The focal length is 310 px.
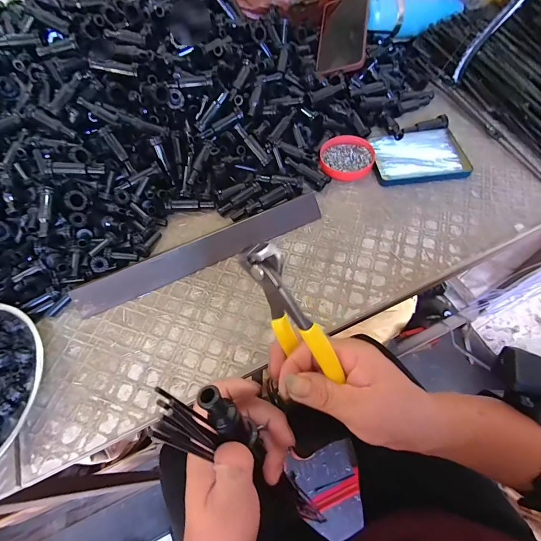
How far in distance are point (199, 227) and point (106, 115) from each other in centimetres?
19.3

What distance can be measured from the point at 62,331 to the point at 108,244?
0.114m

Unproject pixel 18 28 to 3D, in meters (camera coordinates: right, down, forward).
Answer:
(-0.374, -0.360, 0.467)

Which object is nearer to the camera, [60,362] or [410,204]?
[60,362]

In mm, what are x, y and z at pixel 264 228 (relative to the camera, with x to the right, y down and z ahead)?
(-8, -55, 412)

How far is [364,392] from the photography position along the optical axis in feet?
0.693

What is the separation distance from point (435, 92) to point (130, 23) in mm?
499

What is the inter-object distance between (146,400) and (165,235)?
0.689ft

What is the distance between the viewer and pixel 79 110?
0.421 m

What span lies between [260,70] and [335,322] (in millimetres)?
404

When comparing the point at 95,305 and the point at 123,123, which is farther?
the point at 123,123

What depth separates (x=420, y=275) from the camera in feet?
1.205

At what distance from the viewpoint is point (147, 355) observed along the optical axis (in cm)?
34.1

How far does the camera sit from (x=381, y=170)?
45.7 cm

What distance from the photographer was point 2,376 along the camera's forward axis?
1.056ft

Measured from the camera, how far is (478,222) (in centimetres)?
40.2

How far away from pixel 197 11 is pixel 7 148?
1.157 feet

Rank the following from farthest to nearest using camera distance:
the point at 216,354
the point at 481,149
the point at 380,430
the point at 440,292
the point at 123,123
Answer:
the point at 440,292 → the point at 481,149 → the point at 123,123 → the point at 216,354 → the point at 380,430

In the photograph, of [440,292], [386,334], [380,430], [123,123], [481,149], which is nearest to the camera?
[380,430]

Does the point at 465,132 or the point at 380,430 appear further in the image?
the point at 465,132

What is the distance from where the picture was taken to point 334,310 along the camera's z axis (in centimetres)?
35.1

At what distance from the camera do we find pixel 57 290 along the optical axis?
37.8 centimetres

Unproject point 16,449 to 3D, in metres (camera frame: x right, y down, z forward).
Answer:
(-0.243, 0.172, 0.302)
